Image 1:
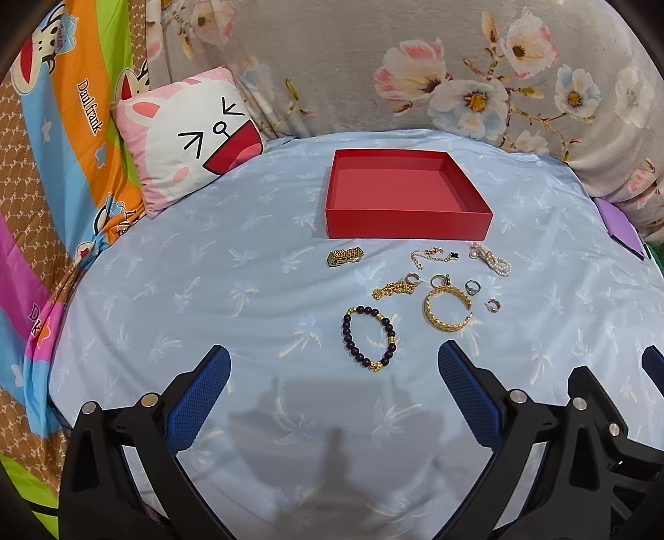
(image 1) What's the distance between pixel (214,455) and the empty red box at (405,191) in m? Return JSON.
{"value_m": 0.486}
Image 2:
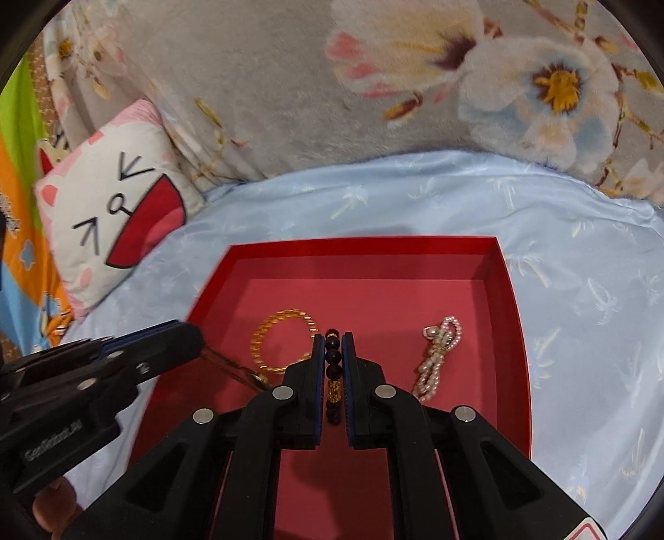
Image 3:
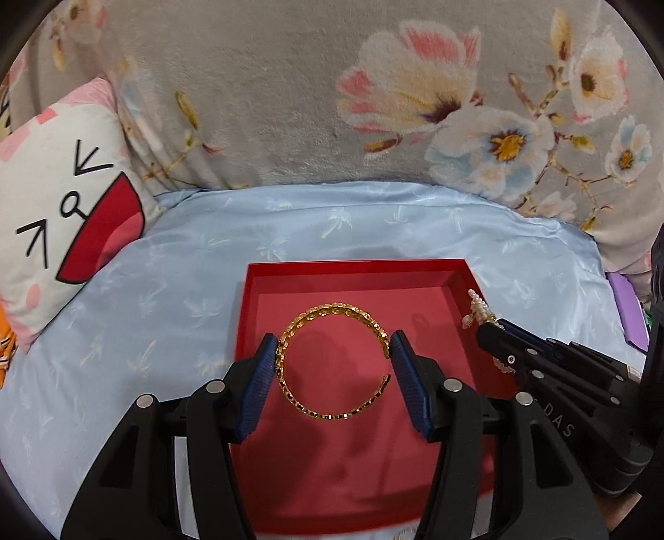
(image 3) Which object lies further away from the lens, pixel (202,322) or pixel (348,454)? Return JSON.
{"value": "pixel (202,322)"}
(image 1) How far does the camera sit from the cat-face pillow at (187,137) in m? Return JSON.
{"value_m": 0.460}
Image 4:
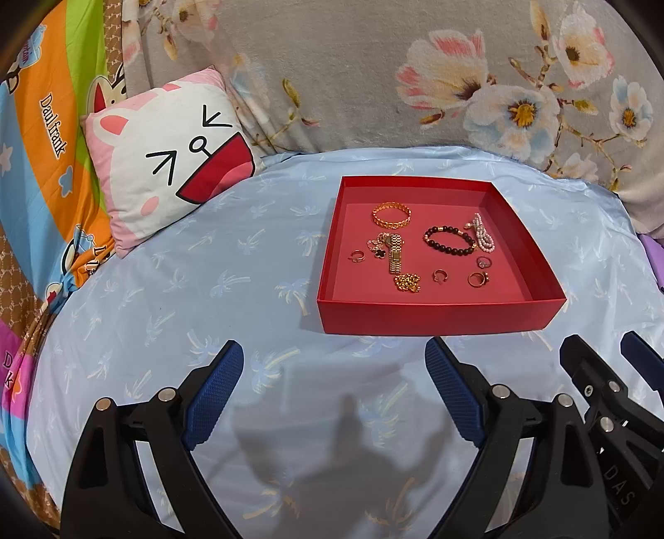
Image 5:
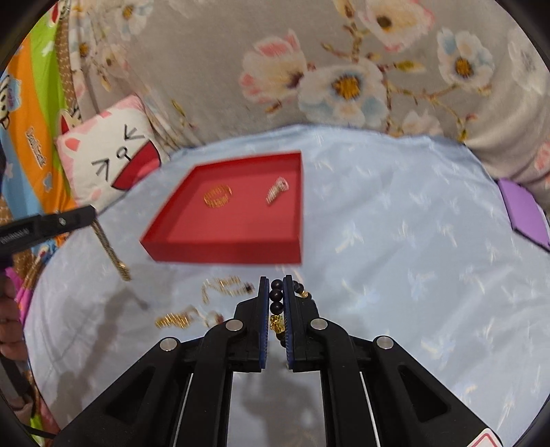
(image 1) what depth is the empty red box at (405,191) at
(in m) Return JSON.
{"value_m": 0.449}
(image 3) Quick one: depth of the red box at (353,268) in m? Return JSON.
{"value_m": 0.265}
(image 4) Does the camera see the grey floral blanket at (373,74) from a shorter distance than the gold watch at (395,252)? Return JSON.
{"value": false}
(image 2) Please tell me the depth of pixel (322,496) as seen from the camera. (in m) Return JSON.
{"value_m": 0.122}
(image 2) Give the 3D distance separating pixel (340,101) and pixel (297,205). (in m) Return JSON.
{"value_m": 0.147}
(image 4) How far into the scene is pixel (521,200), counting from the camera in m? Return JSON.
{"value_m": 0.346}
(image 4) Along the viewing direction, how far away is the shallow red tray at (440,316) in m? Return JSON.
{"value_m": 0.199}
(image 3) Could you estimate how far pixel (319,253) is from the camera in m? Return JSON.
{"value_m": 0.319}
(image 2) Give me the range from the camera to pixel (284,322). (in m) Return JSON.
{"value_m": 0.222}
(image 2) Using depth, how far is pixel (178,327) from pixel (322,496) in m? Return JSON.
{"value_m": 0.136}
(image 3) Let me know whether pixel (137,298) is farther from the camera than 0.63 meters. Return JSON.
{"value": false}
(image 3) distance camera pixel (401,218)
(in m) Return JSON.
{"value_m": 0.340}
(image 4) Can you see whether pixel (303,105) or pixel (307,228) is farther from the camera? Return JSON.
{"value": "pixel (303,105)"}
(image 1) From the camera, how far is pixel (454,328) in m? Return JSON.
{"value_m": 0.244}
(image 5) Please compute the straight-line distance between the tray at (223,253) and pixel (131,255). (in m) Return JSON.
{"value_m": 0.217}
